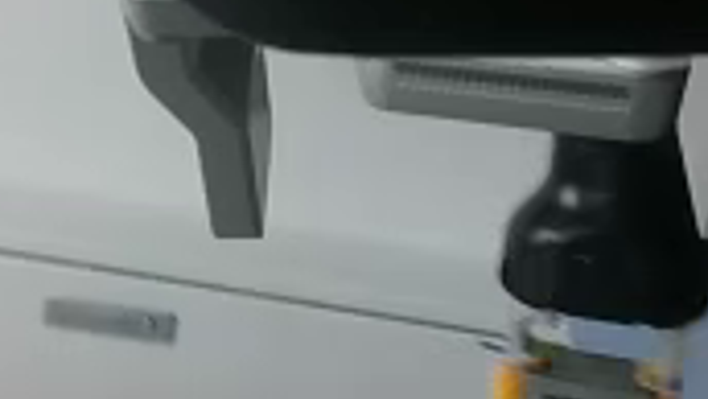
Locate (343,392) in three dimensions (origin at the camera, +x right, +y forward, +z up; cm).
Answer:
(-0.9, 111.5, -17.2)

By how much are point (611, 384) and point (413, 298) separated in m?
0.713

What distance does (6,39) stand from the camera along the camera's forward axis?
4.410 feet

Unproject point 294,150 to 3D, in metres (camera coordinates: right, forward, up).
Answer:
(-0.063, 1.330, 0.053)

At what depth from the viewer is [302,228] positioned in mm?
1343

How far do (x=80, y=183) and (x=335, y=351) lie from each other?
1.325ft

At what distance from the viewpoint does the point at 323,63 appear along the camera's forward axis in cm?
132.0

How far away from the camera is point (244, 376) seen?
3.667 ft

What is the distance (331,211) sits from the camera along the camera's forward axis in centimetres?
133.3

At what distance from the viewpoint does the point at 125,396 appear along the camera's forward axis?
44.31 inches

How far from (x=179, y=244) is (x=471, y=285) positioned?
0.289m

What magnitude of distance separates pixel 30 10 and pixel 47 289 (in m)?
0.367

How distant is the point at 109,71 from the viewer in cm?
134.0

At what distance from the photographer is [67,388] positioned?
112.7cm

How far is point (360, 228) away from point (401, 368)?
25.6cm

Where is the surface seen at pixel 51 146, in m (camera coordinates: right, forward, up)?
(-0.325, 1.352, 0.058)

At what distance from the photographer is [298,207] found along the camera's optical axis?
4.381ft
